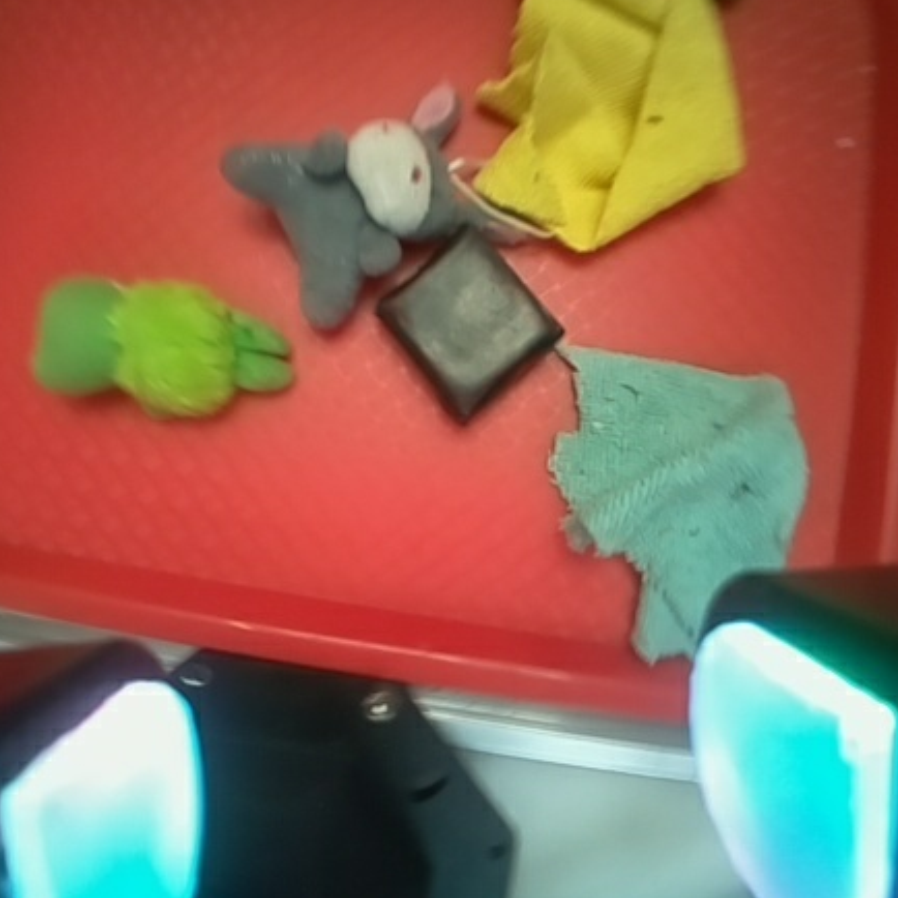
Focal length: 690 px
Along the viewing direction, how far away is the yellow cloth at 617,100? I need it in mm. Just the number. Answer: 219
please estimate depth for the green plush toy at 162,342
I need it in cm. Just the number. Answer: 20.1
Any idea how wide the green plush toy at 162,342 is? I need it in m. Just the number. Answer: 0.041
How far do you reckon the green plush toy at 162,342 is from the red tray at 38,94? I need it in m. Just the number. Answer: 0.121
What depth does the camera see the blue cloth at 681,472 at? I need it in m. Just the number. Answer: 0.207
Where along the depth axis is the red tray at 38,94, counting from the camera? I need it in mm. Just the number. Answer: 235
